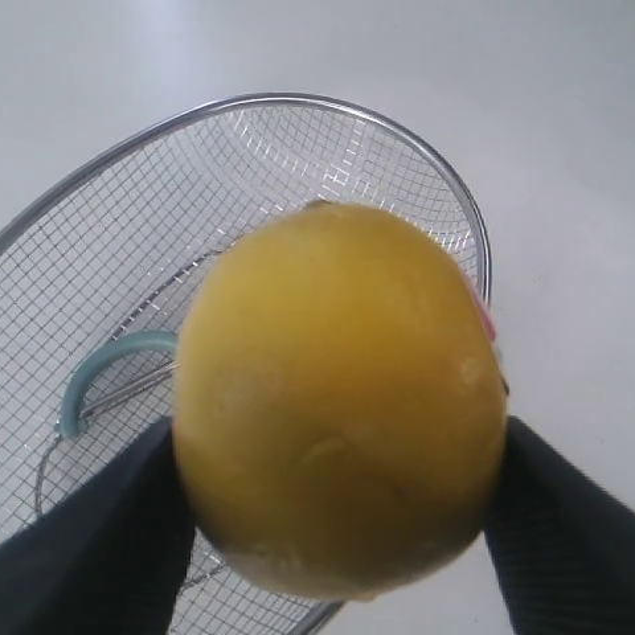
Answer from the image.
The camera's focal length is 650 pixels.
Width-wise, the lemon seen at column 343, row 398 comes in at 5.1 cm.
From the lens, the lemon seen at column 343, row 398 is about 9.0 cm away.
